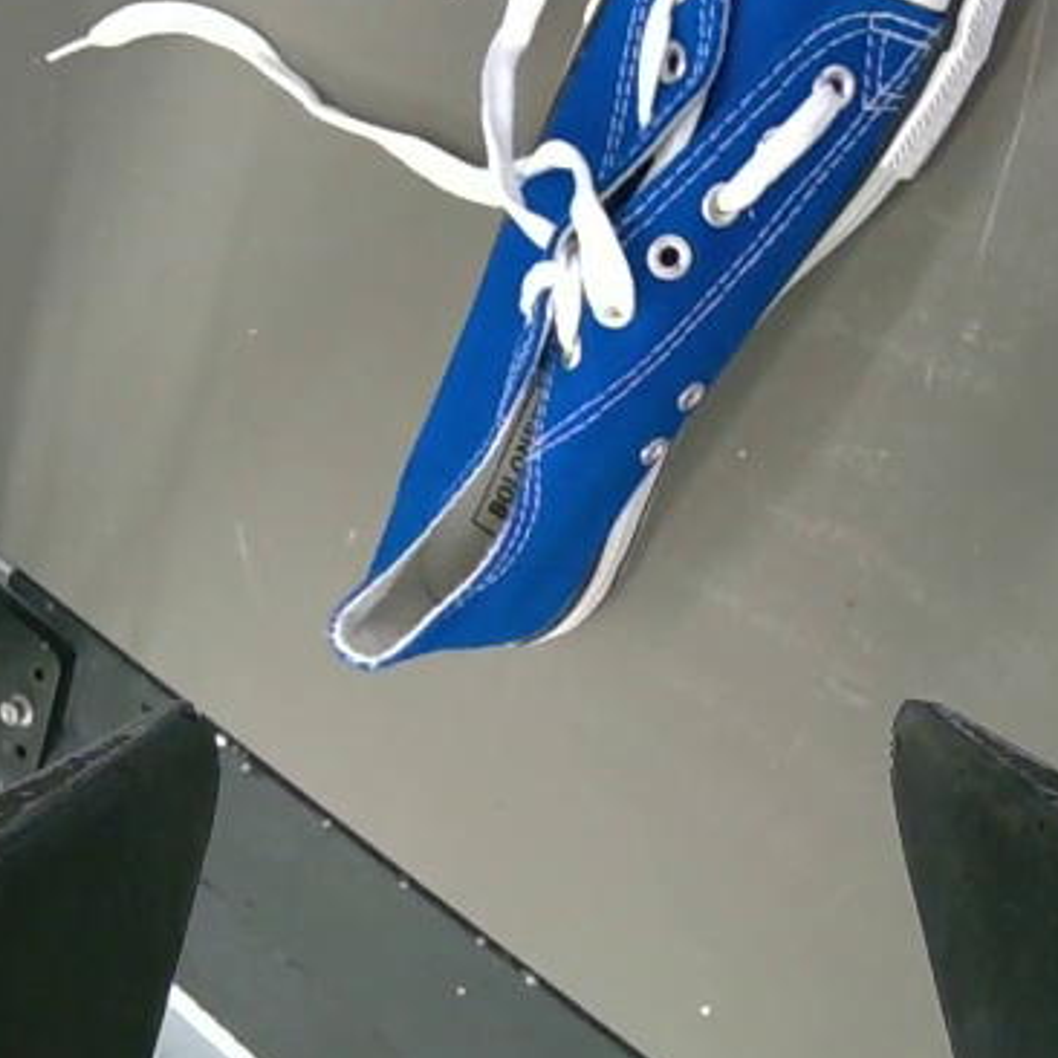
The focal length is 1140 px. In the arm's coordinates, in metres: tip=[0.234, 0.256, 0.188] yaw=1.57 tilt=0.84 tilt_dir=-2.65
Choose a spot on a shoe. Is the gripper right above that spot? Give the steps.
Shoe: pixel (784, 47)
Where the gripper would land: (868, 555)
Offset right in the picture ~ -0.009 m
Offset up in the picture ~ 0.115 m
Picture right, in the arm's axes = (cos(yaw), sin(yaw)) = (cos(1.57), sin(1.57)) = (0.001, 1.000)
Picture up, in the arm's axes = (-sin(yaw), cos(yaw)) = (-1.000, 0.001)
Move = offset right * picture right + offset up * picture up = -0.009 * (0.001, 1.000) + 0.115 * (-1.000, 0.001) = (-0.115, -0.009) m
Target = tip + move = (0.234, 0.256) + (-0.115, -0.009) = (0.119, 0.247) m
Length of the move = sqrt((-0.115)**2 + (-0.009)**2) = 0.115 m
Lined up (within 0.02 m)? 0.115 >= 0.02, so no
